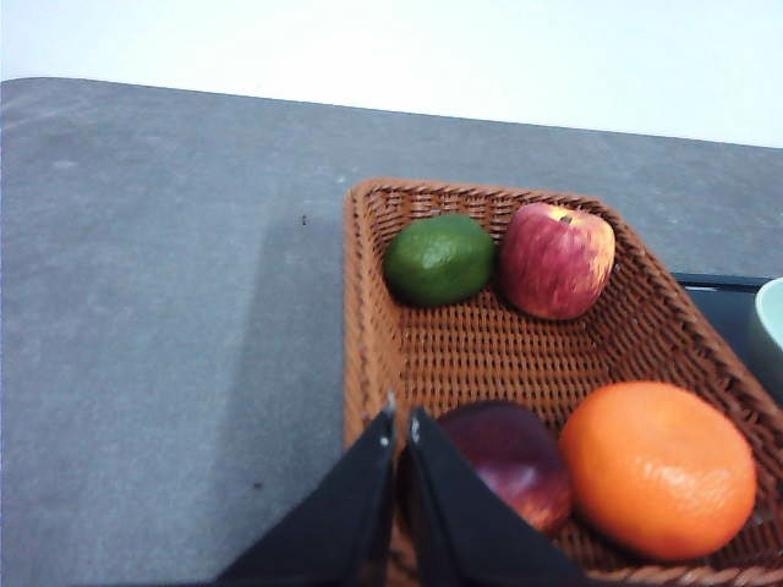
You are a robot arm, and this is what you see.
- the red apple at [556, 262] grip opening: 68 mm
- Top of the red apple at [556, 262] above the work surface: 82 mm
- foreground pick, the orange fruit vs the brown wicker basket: The orange fruit
